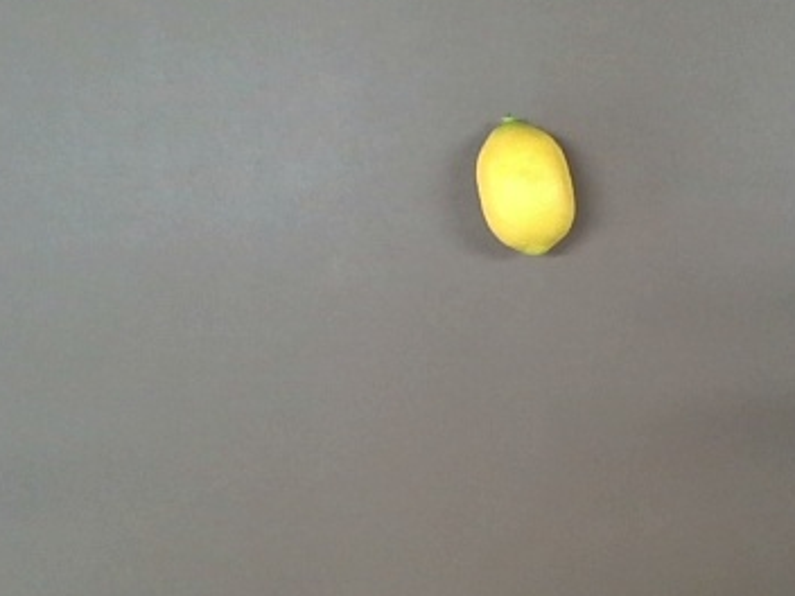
How much is the width of the lemon located at (x=525, y=181)? Reply in plain English. Somewhere near 60 millimetres.
Measure longest side of the lemon located at (x=525, y=181). Reply in plain English. It's 92 millimetres long.
What depth would a depth sensor at the camera report for the lemon located at (x=525, y=181)? Reply in plain English. Estimated at 555 millimetres.
